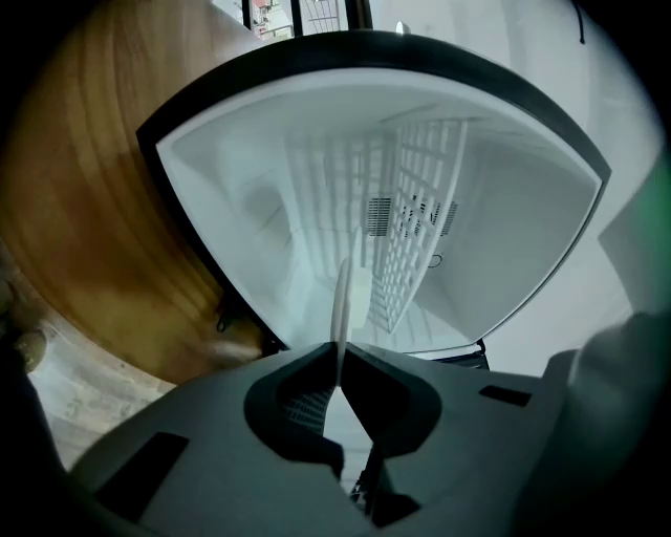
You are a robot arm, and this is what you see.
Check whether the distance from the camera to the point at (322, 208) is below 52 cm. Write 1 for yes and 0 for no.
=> 1
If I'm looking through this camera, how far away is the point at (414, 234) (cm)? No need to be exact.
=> 22 cm
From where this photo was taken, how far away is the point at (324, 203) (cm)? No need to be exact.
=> 32 cm
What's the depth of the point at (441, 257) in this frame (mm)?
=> 408 mm
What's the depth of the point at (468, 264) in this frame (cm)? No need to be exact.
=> 34 cm
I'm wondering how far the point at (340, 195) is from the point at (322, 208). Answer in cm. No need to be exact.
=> 5 cm
